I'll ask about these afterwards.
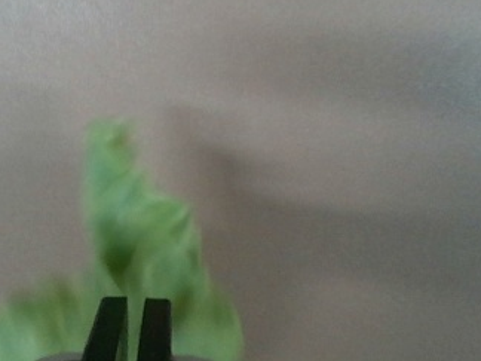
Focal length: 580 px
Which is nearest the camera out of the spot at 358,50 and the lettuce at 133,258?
lettuce at 133,258
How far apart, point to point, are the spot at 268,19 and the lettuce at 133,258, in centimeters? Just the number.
13.3
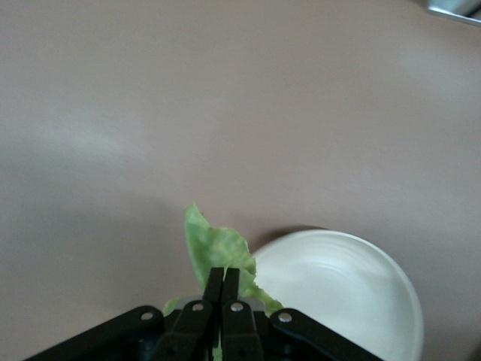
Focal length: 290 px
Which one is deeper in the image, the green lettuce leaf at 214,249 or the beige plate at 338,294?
beige plate
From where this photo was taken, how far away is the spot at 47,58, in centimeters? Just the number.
30.1
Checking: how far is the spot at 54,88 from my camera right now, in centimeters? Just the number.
30.1
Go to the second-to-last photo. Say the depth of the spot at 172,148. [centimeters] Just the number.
28.3
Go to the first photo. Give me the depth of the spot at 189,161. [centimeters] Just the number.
28.5
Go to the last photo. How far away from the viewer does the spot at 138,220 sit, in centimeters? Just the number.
30.3
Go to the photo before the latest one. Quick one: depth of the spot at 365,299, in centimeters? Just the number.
30.9
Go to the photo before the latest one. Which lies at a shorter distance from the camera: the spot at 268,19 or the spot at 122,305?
spot at 122,305
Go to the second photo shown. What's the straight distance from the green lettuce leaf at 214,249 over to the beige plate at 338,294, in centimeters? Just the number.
18.6
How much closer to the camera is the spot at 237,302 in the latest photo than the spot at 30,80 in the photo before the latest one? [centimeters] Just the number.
15.1
